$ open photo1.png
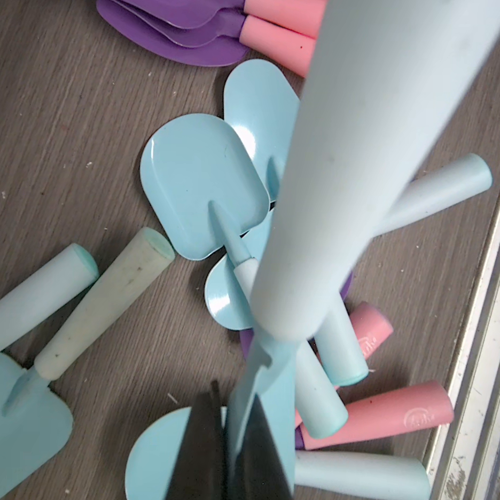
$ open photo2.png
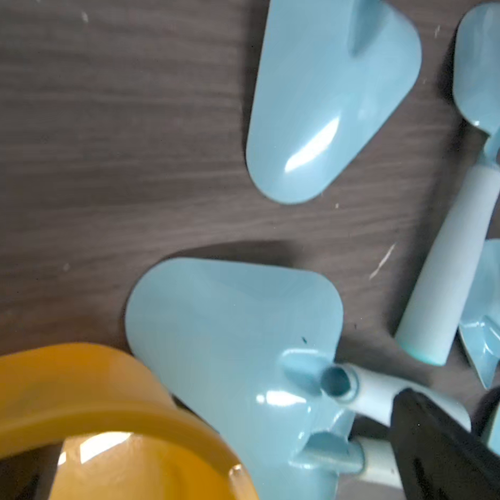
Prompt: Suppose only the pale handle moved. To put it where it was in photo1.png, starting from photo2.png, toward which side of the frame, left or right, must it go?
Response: left

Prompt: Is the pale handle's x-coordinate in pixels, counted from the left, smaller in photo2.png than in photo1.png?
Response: no

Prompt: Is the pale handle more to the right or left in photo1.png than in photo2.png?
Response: left

